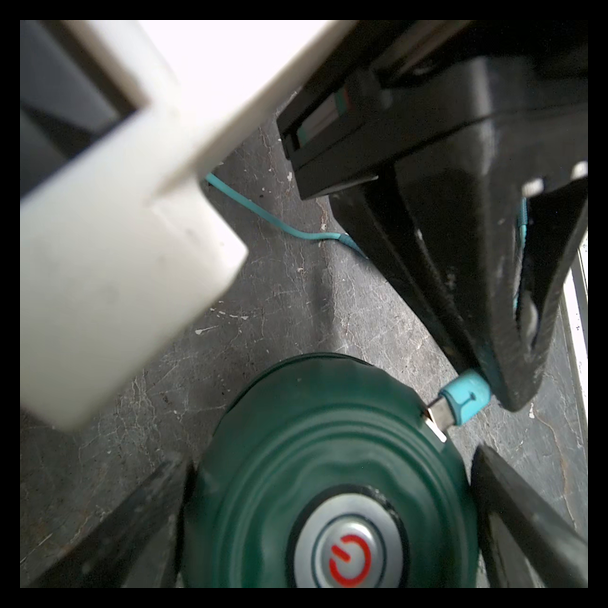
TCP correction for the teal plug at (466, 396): 3.8cm to the right, 2.2cm up
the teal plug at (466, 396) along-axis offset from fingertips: 0.6cm
